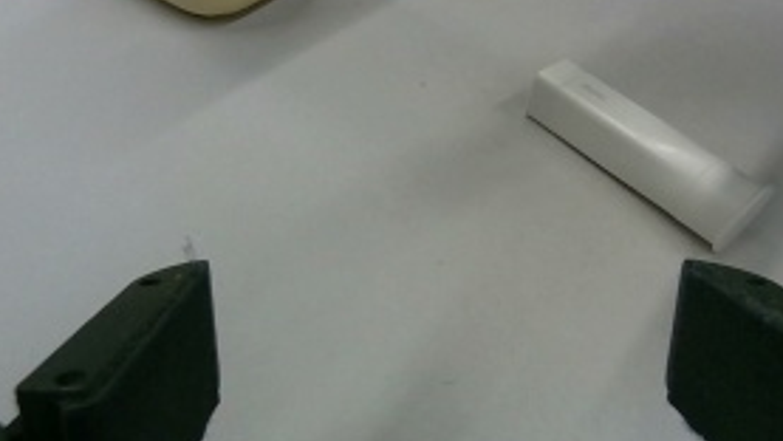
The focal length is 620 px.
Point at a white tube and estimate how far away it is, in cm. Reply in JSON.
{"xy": [705, 193], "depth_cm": 19.9}
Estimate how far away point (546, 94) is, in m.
0.230
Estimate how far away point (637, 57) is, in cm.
28.0
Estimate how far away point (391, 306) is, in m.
0.183
